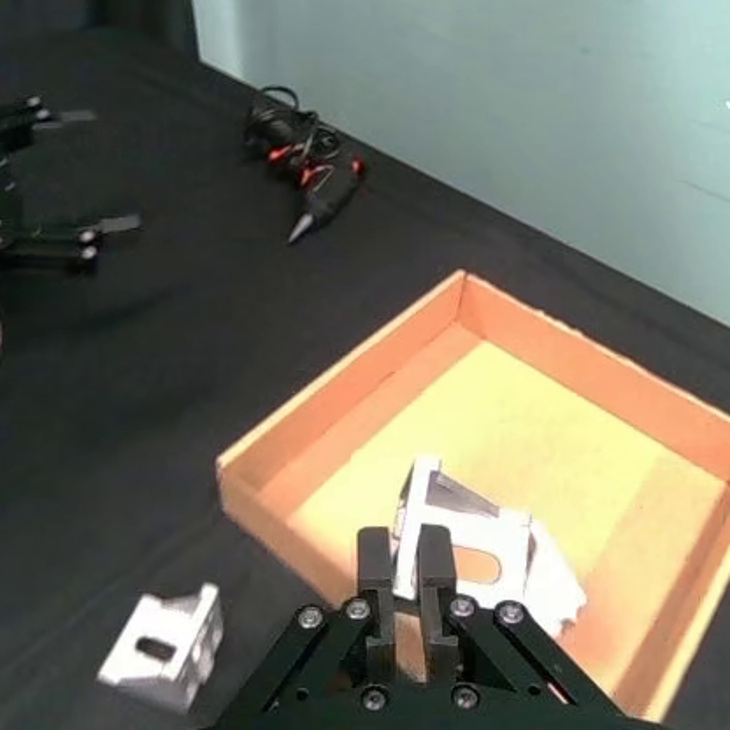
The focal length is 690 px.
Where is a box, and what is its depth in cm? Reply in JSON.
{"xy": [650, 485], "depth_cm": 36.9}
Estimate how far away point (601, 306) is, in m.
0.48
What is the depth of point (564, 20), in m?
0.73
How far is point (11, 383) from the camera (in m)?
0.39
